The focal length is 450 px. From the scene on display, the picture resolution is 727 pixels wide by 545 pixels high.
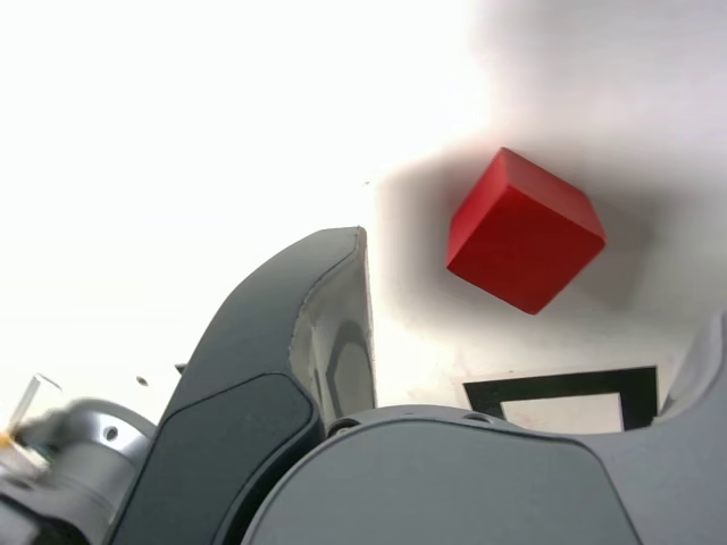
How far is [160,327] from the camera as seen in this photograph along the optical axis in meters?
0.29

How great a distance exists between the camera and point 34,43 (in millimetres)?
194

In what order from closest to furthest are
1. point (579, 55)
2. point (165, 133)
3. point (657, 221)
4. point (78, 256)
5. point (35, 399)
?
point (579, 55) < point (657, 221) < point (165, 133) < point (78, 256) < point (35, 399)

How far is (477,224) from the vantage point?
15.4 centimetres

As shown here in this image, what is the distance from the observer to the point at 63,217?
0.25 m

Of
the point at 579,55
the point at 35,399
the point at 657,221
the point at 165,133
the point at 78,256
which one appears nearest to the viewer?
the point at 579,55

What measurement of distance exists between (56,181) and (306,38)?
0.16 meters

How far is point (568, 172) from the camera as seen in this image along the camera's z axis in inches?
6.88

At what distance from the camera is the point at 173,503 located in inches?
2.32

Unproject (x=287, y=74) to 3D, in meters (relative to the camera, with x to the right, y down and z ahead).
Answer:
(-0.029, -0.080, 0.177)

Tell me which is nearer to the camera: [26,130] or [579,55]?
[579,55]

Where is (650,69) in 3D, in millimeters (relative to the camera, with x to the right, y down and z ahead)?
(99, -69, 150)

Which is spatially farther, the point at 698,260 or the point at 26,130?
the point at 26,130

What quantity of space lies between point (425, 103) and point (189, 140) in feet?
0.36

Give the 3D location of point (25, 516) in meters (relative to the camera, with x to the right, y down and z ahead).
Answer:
(-0.220, 0.160, 0.289)

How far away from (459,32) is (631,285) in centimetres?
13.2

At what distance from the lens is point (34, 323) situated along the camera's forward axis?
316mm

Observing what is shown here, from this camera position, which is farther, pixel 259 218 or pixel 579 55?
pixel 259 218

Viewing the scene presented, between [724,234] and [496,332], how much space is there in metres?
0.10

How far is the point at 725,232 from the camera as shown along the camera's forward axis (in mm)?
175

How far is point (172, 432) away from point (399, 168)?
0.15 meters

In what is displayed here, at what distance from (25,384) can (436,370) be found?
0.35m

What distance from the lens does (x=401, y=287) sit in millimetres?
226
